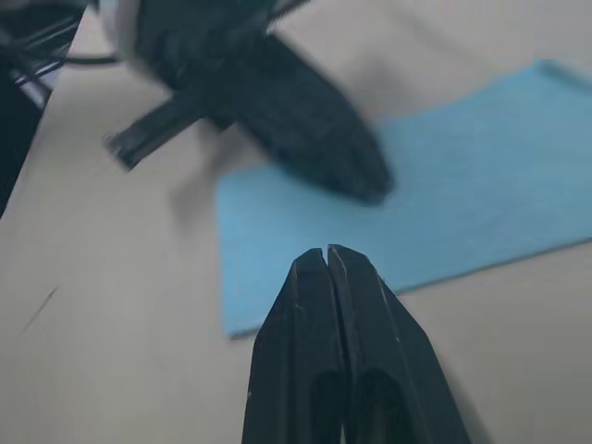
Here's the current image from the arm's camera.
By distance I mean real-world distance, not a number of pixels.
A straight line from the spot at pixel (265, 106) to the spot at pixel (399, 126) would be 5.5cm long.
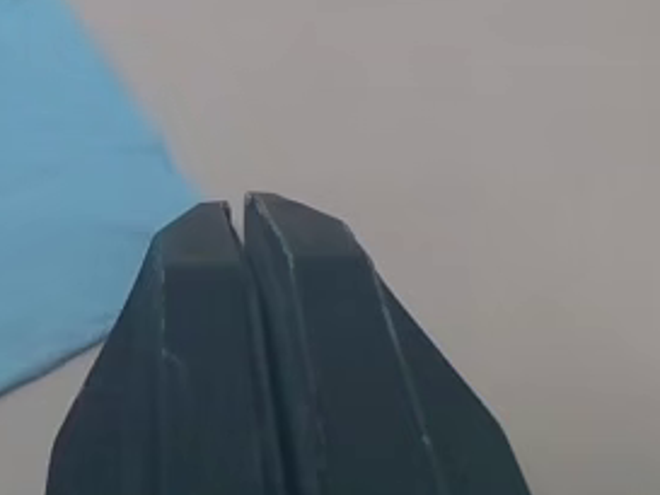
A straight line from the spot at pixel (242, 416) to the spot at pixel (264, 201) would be 2.6cm long.
